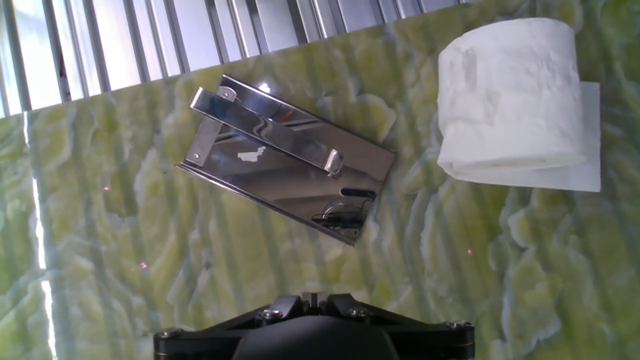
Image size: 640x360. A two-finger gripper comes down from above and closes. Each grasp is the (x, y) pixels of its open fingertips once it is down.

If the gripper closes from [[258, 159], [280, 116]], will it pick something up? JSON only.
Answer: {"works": true}

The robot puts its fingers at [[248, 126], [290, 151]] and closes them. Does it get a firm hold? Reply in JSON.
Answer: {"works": false, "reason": "too_narrow"}

